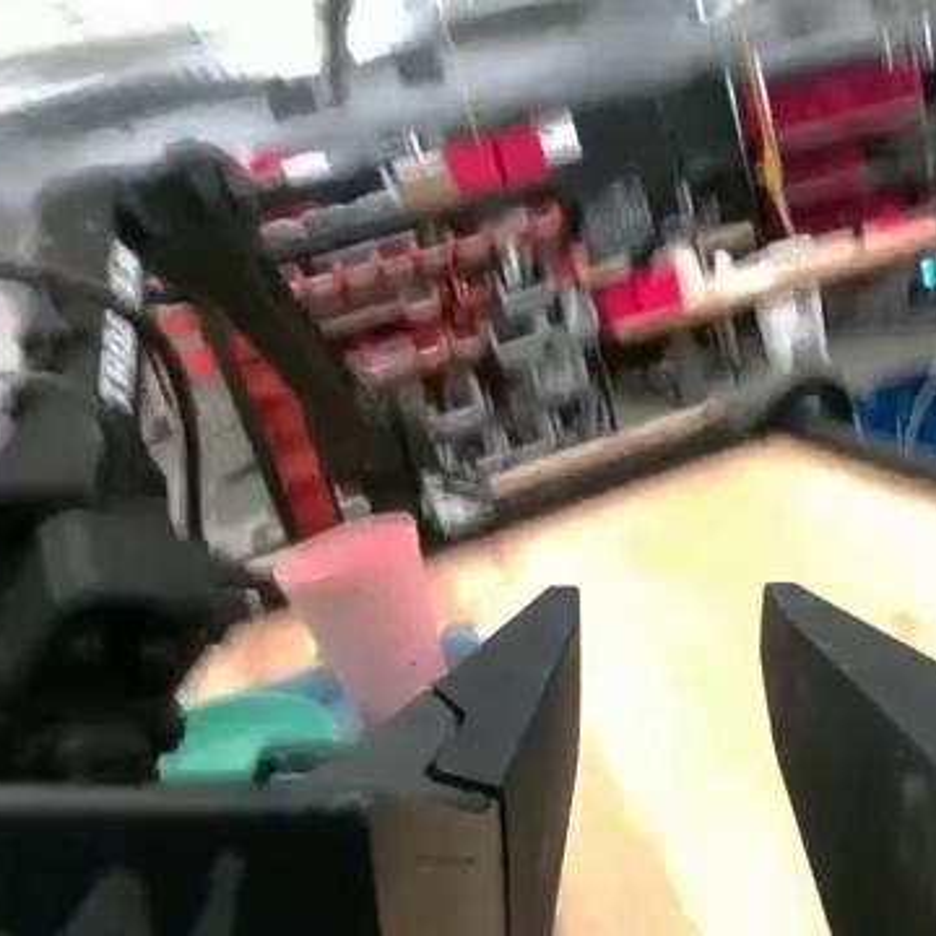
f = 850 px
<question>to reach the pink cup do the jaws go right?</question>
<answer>no</answer>
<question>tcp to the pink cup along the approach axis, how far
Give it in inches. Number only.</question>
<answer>11.8</answer>
